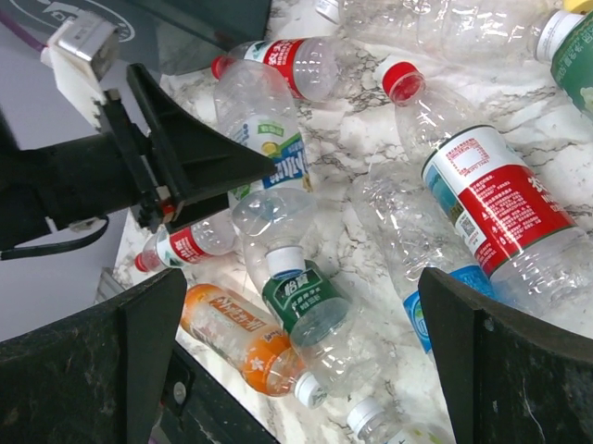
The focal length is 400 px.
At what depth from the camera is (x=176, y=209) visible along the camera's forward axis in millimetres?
282

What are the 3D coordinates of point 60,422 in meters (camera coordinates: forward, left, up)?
(0.080, 0.046, -0.039)

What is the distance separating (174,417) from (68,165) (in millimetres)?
444

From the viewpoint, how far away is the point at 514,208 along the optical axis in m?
0.24

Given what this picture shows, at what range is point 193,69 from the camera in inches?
25.55

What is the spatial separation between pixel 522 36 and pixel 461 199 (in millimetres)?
155

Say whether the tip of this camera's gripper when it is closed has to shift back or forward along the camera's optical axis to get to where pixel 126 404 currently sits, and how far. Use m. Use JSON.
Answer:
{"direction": "back", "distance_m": 0.044}

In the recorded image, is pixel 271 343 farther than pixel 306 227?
Yes

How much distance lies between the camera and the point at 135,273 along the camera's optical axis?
0.73 m

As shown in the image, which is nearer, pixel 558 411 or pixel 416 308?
pixel 558 411

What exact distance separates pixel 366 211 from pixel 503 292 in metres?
0.16

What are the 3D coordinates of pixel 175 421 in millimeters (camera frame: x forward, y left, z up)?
(574, 171, -284)

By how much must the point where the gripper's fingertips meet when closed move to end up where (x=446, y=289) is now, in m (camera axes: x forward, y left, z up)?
(-0.032, -0.043, -0.001)

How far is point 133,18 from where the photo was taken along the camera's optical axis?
480 mm

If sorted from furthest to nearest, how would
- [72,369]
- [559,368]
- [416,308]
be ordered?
1. [416,308]
2. [72,369]
3. [559,368]

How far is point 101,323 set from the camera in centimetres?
9.5

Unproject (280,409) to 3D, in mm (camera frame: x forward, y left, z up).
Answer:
(436, 17, -205)

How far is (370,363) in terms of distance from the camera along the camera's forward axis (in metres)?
0.34

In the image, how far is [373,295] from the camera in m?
0.37

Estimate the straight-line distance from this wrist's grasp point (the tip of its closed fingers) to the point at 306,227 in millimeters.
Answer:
184

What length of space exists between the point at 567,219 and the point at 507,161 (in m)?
0.05

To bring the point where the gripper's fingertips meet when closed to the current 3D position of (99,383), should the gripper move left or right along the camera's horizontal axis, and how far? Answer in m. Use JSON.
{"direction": "left", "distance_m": 0.046}

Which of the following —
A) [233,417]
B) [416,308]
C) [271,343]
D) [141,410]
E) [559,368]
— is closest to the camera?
[559,368]

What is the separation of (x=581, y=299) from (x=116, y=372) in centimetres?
28.0

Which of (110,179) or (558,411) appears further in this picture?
(110,179)

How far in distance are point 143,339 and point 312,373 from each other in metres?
0.27

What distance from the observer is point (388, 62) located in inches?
15.54
